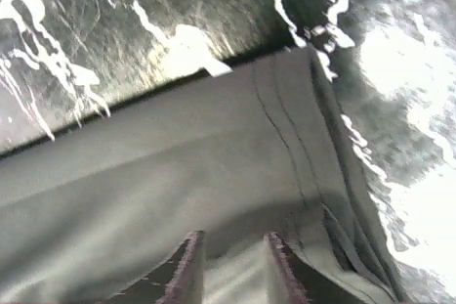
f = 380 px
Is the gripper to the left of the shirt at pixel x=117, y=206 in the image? No
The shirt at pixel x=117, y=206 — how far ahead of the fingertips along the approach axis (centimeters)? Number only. 3.8
